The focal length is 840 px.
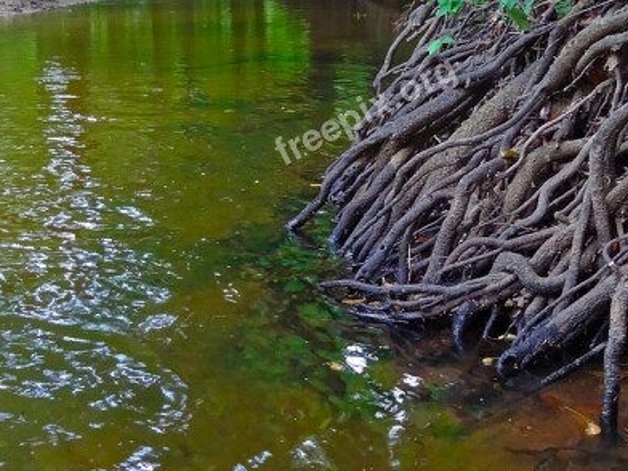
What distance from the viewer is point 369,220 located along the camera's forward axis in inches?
179

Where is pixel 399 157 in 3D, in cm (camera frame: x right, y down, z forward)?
(48, -43, 464)

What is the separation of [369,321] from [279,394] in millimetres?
747

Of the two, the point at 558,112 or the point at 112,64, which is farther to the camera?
the point at 112,64

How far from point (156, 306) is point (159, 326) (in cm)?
19

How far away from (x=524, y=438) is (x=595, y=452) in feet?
0.79

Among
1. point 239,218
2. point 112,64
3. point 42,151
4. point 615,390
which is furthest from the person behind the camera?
point 112,64

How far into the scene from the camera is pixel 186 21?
14.9 meters

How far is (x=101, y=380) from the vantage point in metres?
3.32

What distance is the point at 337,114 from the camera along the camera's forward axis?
25.1 ft

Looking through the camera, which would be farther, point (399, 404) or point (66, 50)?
point (66, 50)

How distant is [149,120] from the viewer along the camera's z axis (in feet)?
24.4

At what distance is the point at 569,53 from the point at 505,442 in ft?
6.02

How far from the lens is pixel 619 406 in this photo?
2.96 meters

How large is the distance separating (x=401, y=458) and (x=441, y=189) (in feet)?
5.42

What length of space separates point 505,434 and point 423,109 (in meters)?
2.16

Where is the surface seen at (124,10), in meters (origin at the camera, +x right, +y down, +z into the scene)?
(-3.69, -4.42, 16.61)

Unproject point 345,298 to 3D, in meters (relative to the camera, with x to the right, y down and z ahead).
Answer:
(0.15, 0.30, 4.04)

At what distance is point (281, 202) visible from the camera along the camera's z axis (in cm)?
544

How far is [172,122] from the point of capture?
24.3 ft

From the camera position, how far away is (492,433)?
2907mm

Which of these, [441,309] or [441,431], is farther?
[441,309]

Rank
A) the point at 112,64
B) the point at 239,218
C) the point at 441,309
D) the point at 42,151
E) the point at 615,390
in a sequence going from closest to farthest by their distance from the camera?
the point at 615,390
the point at 441,309
the point at 239,218
the point at 42,151
the point at 112,64
